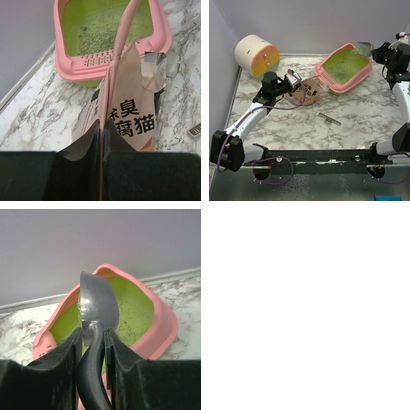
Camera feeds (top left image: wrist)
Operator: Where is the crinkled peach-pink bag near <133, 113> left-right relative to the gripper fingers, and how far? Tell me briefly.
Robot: 35 mm right or so.
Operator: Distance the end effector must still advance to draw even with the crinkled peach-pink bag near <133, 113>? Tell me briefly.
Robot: Still 43 mm.
